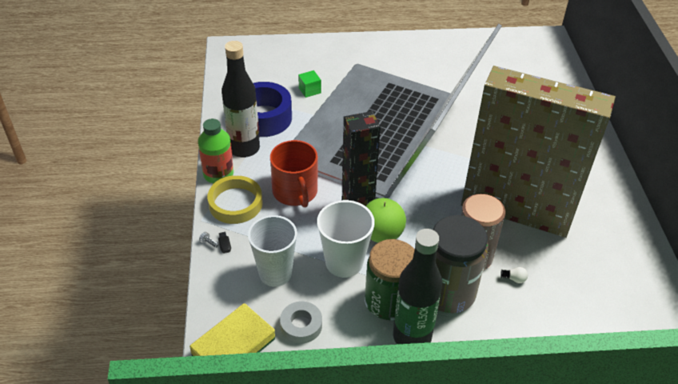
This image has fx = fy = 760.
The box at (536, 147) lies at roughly 1.19 meters from the camera.
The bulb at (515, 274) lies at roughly 1.22 meters from the camera.
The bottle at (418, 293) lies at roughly 1.04 meters from the camera.
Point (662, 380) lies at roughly 0.81 meters from the camera.
